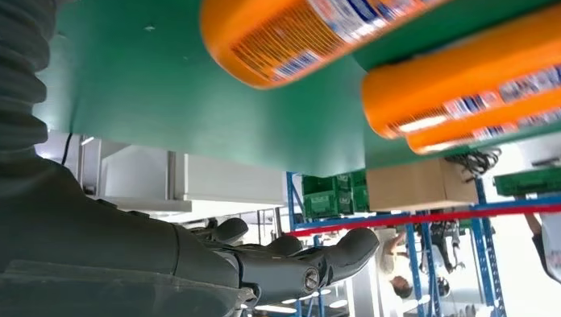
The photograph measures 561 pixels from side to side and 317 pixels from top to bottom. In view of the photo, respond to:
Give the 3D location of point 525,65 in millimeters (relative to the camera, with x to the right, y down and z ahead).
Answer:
(207, -79, 289)

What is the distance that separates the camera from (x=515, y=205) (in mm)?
2001

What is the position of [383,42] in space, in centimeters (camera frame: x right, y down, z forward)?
(10.0, -11.3, 33.7)

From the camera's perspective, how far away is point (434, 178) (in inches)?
31.07

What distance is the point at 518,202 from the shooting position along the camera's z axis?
6.599 feet

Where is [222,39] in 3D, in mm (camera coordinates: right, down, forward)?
(-40, -82, 242)

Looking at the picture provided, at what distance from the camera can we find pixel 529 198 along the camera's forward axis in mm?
2045

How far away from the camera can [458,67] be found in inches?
12.42

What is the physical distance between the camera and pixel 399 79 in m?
0.349

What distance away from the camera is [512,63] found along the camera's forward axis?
0.292m

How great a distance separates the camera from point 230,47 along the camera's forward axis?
0.797ft

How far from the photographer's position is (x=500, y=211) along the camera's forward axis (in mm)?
2043
